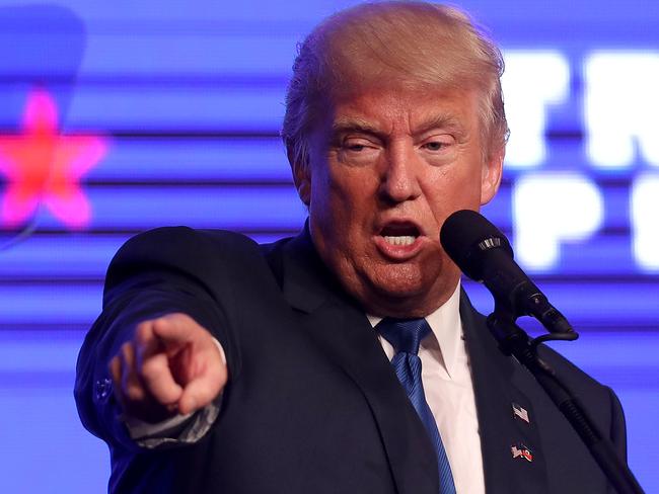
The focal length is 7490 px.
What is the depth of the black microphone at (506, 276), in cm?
587.2
